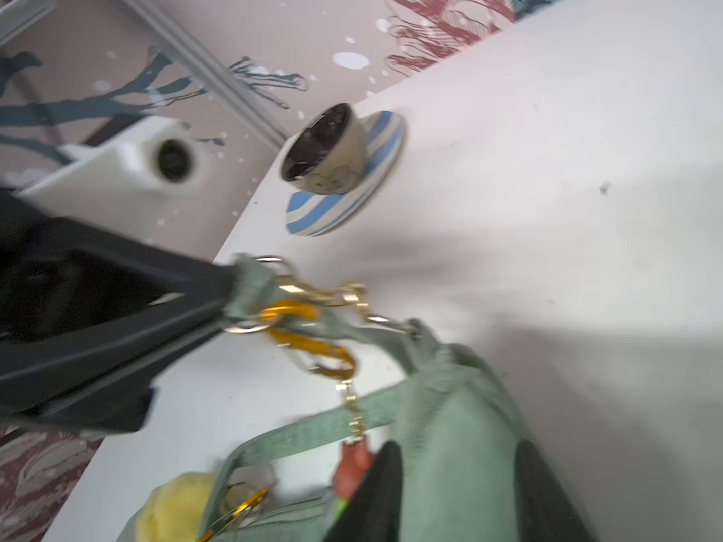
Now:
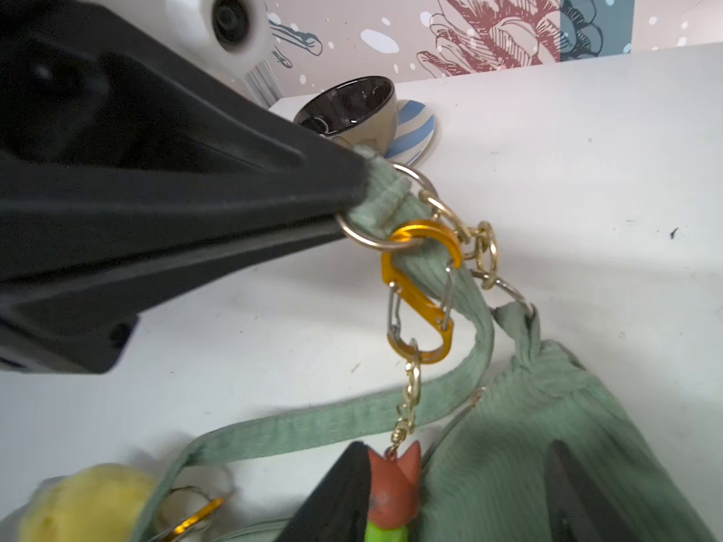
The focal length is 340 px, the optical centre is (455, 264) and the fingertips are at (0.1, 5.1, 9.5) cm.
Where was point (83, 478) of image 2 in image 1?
[170, 485]
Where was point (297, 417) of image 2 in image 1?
[309, 423]
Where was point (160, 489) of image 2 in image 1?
[216, 487]
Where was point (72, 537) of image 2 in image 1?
[167, 525]
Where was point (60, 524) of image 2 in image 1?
[158, 518]
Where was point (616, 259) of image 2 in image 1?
[551, 230]
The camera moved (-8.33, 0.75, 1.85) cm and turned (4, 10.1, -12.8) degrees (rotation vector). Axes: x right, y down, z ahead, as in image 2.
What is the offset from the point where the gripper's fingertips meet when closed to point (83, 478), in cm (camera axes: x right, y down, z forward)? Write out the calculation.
Match in image 1: (170, 485)
Lens distortion: small
With the camera's turn undone = (170, 485) rotated by (-4, -10.1, 12.8) degrees = (-32, 477)
Shift in x = -32 - 83 = -115 px
Pixels from centre = -32 - 455 = -487 px
Depth = (focal length × move right - pixels from centre × move ahead) / shift = (340 × (-8.33) - (-487) × 1.85) / (-115) = (-2832.2 - (-900.95)) / (-115) = -1931.25 / (-115) = 16.8 cm
Right of the camera ≈ -18.5 cm
Down from the camera ≈ 9.9 cm
From the fingertips = (right, down, depth) - fingertips = (-18.5, 9.9, 16.8) - (0.1, 5.1, 9.5) = (-18.6, 4.8, 7.3) cm
Between the fingers? no
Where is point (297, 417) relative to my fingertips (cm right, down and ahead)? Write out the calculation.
Match in image 1: (309, 423)
Lens distortion: small
With the camera's turn undone = (309, 423) rotated by (-4, -10.1, 12.8) degrees = (184, 423)
Shift in x = 184 - 297 = -113 px
Pixels from centre = 184 - 455 = -271 px
Depth = (focal length × move right - pixels from centre × move ahead) / shift = (340 × (-8.33) - (-271) × 1.85) / (-113) = (-2832.2 - (-501.35)) / (-113) = -2330.85 / (-113) = 20.6 cm
Right of the camera ≈ -9.6 cm
Down from the camera ≈ 8.7 cm
From the fingertips = (right, down, depth) - fingertips = (-9.6, 8.7, 20.6) - (0.1, 5.1, 9.5) = (-9.7, 3.6, 11.1) cm
Between the fingers? no
